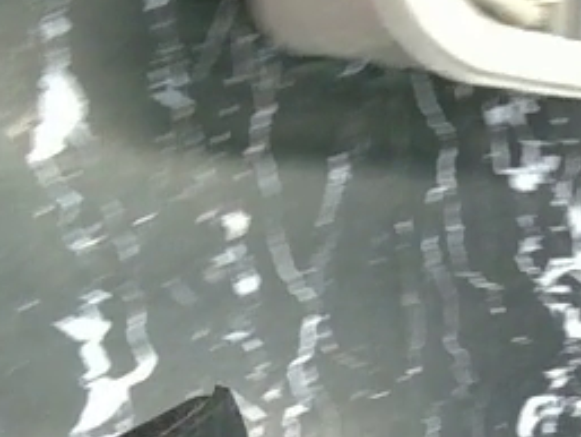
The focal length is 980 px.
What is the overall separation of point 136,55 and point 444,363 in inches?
6.61

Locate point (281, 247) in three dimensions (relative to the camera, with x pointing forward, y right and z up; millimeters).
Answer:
(376, -2, -11)

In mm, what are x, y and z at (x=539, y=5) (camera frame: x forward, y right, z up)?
(416, 107, 92)

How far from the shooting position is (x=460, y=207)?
1.336ft

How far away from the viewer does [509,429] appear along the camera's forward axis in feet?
1.374

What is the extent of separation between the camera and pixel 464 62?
0.237 metres

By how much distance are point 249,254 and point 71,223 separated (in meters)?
0.062

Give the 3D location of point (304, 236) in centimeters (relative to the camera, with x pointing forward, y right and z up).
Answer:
(37.9, 0.7, -0.7)

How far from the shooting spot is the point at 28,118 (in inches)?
13.45

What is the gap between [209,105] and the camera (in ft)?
1.197

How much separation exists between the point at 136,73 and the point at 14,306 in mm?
86

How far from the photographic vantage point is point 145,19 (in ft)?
1.169

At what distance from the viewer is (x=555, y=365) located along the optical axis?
0.429 metres

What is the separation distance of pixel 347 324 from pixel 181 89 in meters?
0.106

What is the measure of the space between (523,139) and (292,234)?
0.115 meters

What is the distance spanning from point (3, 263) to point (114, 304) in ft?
0.119

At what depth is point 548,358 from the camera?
1.402ft

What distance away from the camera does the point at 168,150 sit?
14.13 inches
